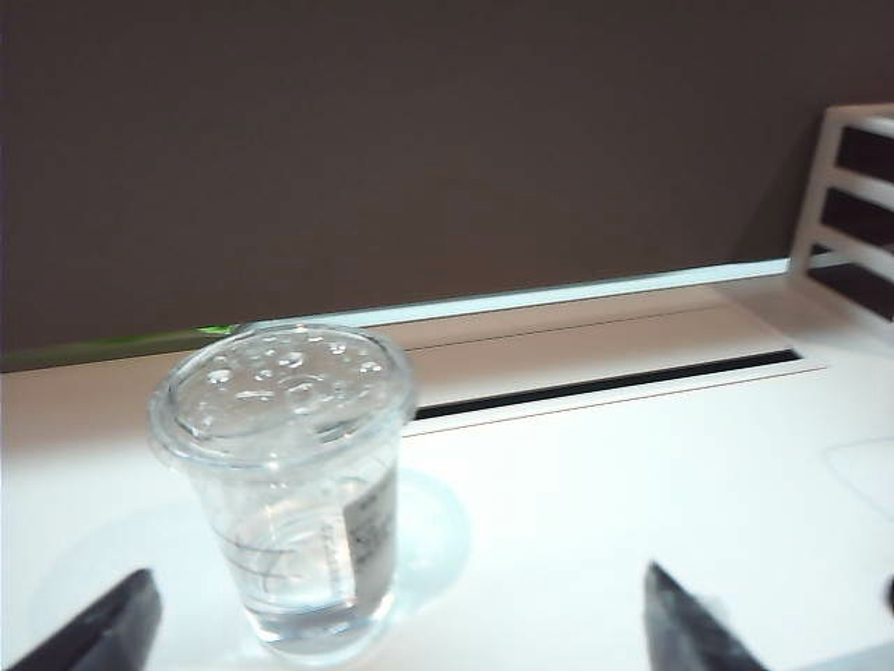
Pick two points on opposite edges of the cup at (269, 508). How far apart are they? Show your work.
Actual size ≈ 13.5 cm
Opposite edges: (255, 629), (292, 324)
Size in pixels = sqrt((292 - 255)^2 + (629 - 324)^2) = 307 px
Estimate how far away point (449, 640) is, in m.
0.28
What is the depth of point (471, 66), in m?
0.45
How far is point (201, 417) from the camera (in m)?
0.23
